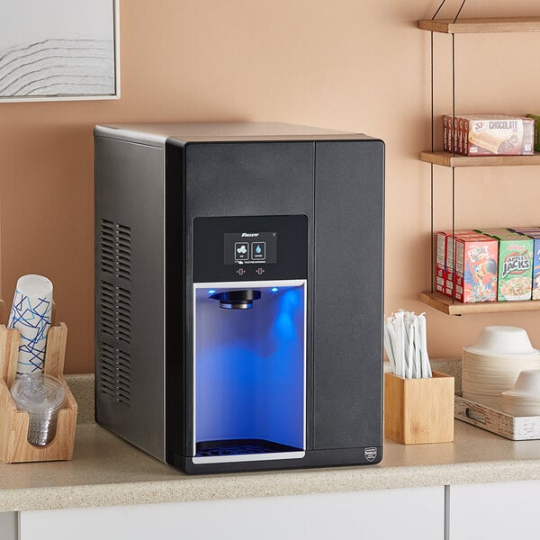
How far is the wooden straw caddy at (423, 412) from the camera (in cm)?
328.4
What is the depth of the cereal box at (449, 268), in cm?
370.1
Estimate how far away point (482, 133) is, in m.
3.553
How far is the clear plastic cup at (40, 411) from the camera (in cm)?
310.1
